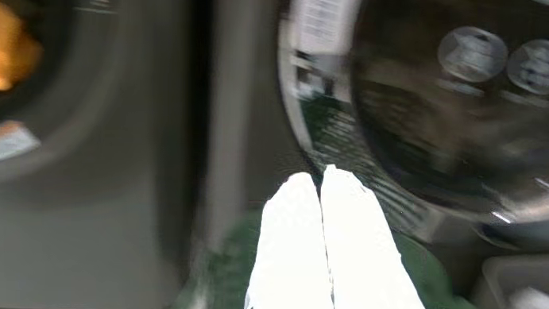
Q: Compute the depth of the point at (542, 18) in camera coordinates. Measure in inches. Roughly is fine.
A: Approx. 20in.
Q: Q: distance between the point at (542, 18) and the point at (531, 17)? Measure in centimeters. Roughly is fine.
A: Approx. 1cm.
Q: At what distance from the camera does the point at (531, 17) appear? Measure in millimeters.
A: Approx. 505mm.
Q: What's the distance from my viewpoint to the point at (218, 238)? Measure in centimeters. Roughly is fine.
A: Approx. 74cm.
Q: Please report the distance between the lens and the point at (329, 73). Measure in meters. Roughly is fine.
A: Approx. 0.54m.
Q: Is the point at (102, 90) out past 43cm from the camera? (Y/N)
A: Y.
